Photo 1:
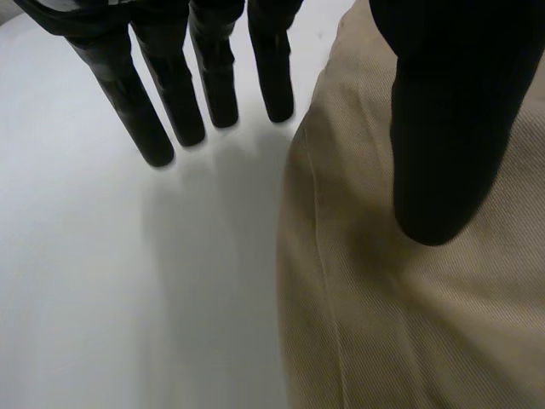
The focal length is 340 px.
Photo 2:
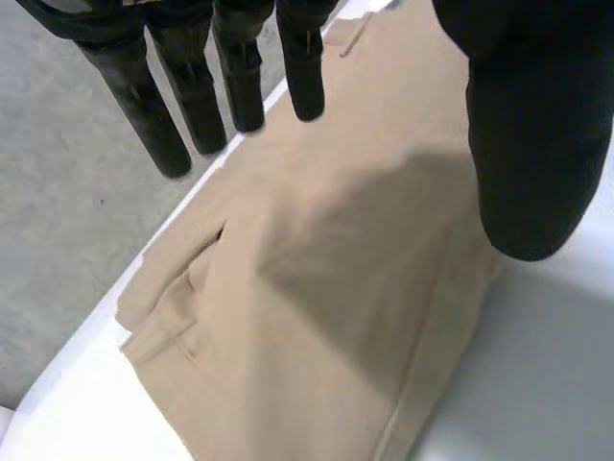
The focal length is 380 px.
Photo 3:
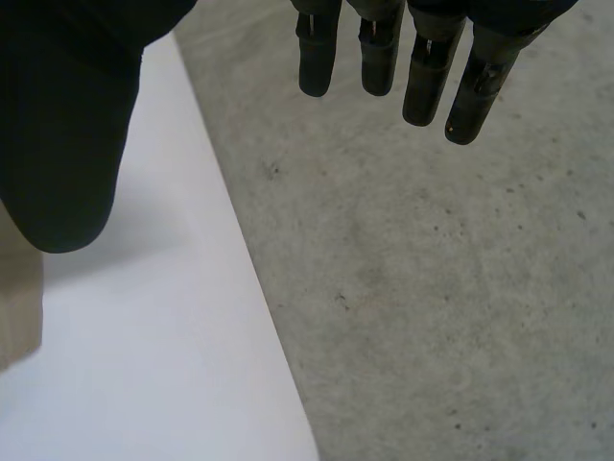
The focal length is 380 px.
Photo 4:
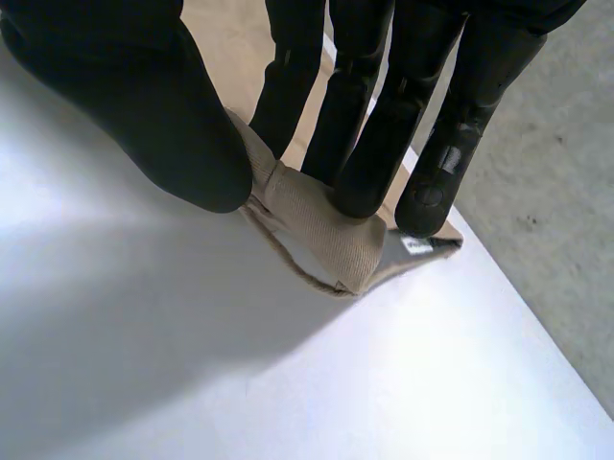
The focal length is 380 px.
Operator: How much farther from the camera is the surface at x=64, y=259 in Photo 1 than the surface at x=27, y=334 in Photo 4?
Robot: 5.6cm
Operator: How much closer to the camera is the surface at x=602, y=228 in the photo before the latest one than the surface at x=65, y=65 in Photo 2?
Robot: 7.5cm
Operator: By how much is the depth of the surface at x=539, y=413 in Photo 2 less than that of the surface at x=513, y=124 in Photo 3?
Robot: 28.5cm
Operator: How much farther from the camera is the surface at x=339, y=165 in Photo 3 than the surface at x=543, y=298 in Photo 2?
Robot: 28.3cm
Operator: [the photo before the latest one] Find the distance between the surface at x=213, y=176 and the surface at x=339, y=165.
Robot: Around 17.3cm
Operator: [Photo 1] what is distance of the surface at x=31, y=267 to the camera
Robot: Around 26.6cm
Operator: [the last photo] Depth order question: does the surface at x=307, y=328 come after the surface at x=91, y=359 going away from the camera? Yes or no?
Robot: Yes
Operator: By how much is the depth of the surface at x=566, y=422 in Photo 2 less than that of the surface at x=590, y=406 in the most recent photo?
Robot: 29.7cm
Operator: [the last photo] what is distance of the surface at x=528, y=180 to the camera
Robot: Around 54.3cm
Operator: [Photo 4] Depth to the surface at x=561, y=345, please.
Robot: Around 53.1cm
